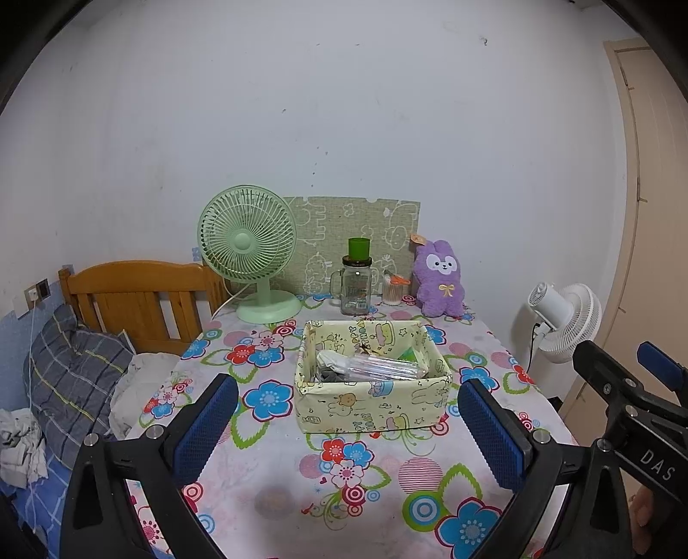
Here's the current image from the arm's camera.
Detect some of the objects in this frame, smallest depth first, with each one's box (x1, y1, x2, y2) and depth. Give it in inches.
clear plastic package: [317, 350, 427, 382]; 13.9 in
green desk fan: [198, 185, 301, 324]; 19.1 in
white fan: [528, 282, 602, 363]; 24.7 in
glass mason jar mug: [330, 256, 372, 316]; 25.6 in
purple plush toy: [413, 240, 465, 317]; 26.3 in
wooden headboard: [58, 261, 228, 355]; 28.6 in

